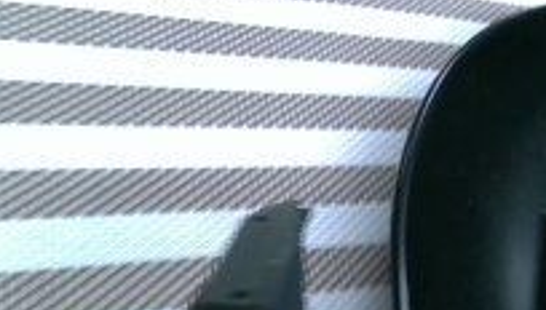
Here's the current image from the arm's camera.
**What depth does the camera see the placemat at (x=73, y=148) at in inches?**
~5.5 inches

**From where this photo was taken, how far away is point (x=180, y=38) in inches?**
~6.4 inches

**Quick one: depth of point (x=279, y=303) in inches?**
~3.0 inches

**what is distance between the placemat at (x=73, y=148) and point (x=12, y=220)
(in inches)**
~0.8 inches

**camera to point (x=485, y=137) distance pls
(in inches)**
~6.2 inches

**What's the depth of point (x=167, y=257) in this frame in inches?**
~5.2 inches

**what is distance of point (x=434, y=185) to the camera
(in inches)**
~5.1 inches

**Looking at this photo, what's the depth of point (x=424, y=263) in inches?**
~4.5 inches

